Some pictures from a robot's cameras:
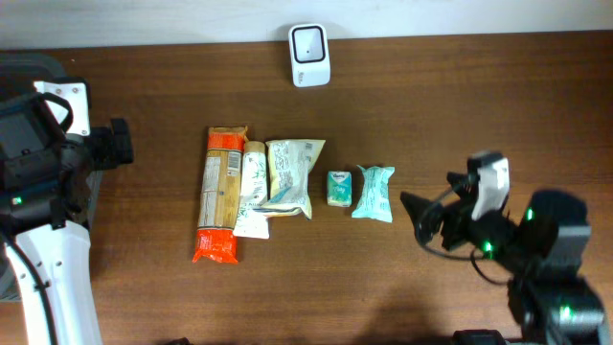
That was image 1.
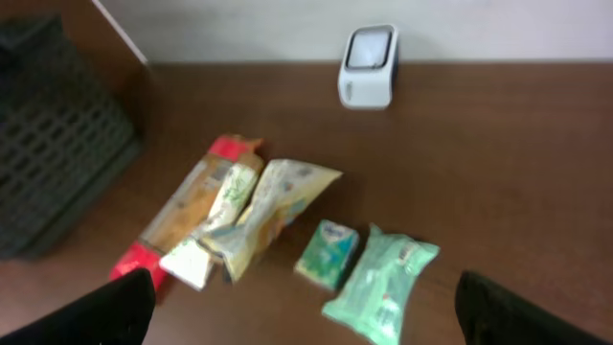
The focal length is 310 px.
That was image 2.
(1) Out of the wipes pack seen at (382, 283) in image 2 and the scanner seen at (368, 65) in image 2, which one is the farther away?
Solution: the scanner
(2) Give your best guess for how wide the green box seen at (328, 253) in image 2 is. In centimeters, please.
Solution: 5.6 cm
